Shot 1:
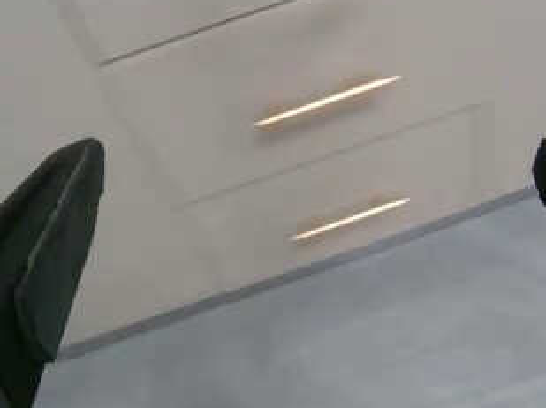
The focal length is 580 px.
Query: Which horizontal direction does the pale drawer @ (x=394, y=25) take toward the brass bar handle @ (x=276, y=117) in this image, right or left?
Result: left
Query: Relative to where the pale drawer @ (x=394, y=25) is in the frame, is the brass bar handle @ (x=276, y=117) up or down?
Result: down
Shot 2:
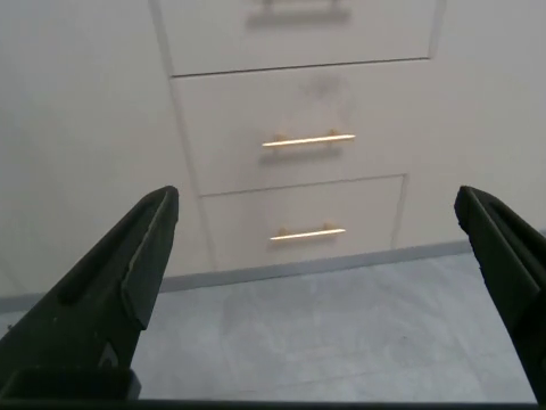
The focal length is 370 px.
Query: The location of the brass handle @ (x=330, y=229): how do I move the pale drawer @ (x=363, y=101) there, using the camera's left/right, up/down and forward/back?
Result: left by 4 centimeters, down by 23 centimeters, forward by 19 centimeters
